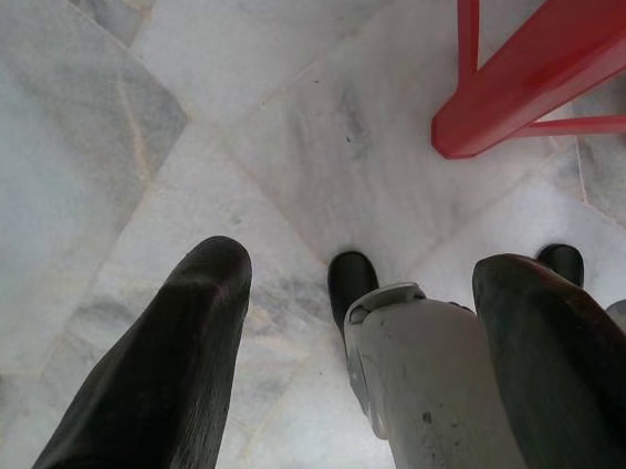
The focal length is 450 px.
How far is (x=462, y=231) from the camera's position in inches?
25.03

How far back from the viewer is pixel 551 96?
1.312 feet

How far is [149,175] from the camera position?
0.652m

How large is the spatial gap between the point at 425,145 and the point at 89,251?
0.508 m

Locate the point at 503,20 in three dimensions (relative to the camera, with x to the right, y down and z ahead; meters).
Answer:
(0.269, -0.303, 0.627)

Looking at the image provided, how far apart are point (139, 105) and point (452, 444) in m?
0.648

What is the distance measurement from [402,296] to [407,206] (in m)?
0.333

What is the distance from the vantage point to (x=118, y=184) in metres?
0.654

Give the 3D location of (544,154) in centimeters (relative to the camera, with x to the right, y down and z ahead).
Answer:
(33.0, -11.5, 63.0)

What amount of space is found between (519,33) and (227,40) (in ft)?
1.319

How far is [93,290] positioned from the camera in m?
0.662

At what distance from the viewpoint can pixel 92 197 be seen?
65.7 cm

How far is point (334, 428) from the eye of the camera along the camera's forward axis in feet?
2.129

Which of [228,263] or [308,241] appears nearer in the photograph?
[228,263]

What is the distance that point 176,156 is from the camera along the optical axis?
2.130 ft

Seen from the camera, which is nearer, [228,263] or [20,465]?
[228,263]

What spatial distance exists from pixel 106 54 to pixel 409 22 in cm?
43.3

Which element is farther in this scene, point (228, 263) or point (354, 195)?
point (354, 195)

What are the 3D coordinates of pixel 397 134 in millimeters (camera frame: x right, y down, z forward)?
(119, -142, 636)

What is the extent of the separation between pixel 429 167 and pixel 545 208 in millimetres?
178

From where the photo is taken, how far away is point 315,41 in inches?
25.10
